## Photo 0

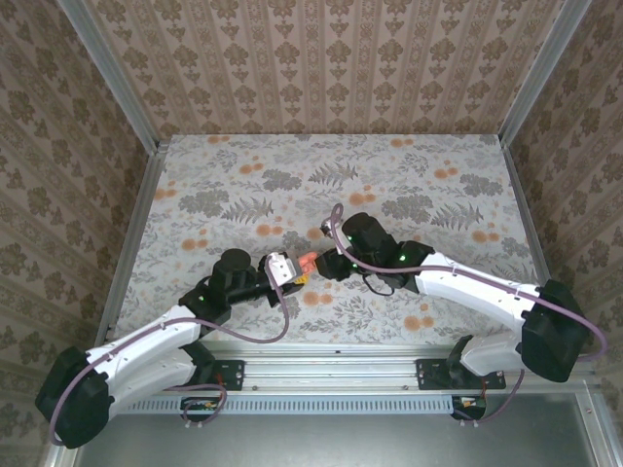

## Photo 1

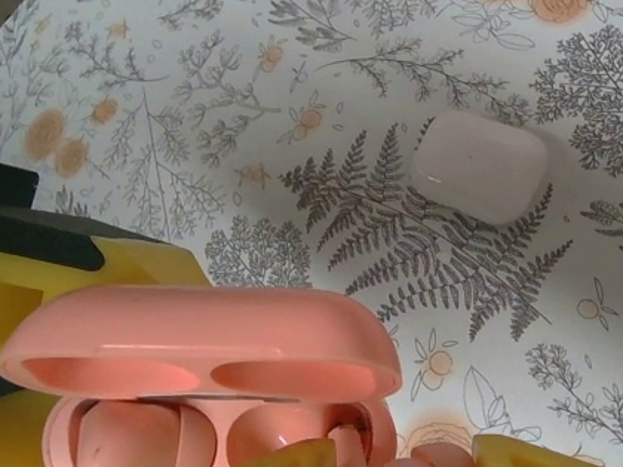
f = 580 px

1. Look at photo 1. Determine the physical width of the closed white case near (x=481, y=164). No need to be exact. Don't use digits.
fifty-seven millimetres
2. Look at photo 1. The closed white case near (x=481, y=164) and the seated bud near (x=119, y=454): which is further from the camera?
the closed white case
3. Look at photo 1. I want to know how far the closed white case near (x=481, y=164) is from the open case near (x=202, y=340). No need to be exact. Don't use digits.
one hundred ninety-three millimetres
